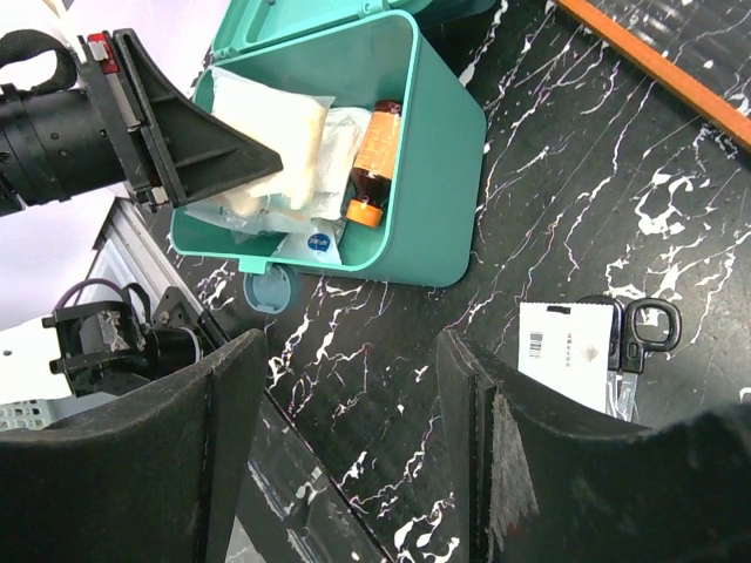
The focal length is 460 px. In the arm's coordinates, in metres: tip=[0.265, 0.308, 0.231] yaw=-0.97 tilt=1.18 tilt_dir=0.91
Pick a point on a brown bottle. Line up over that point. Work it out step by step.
Brown bottle: at (377, 157)
Spot straight below the gripper: (537, 358)
Gap right in the picture ≈ -0.099 m
Gap up in the picture ≈ 0.158 m
Picture right, in the arm's axes = (cos(yaw), sin(yaw)) = (cos(-0.97), sin(-0.97)) = (0.565, -0.825)
Picture up, in the arm's axes = (-sin(yaw), cos(yaw)) = (0.825, 0.565)
Move = gap right × picture right + gap up × picture up = -0.099 × (0.565, -0.825) + 0.158 × (0.825, 0.565) = (0.074, 0.171) m
New position = tip + move = (0.265, 0.308) + (0.074, 0.171) = (0.339, 0.479) m
Length of the move = √(0.074² + 0.171²) = 0.186 m
Lined up before moving (within 0.02 m)? 0.186 ≥ 0.02, so no
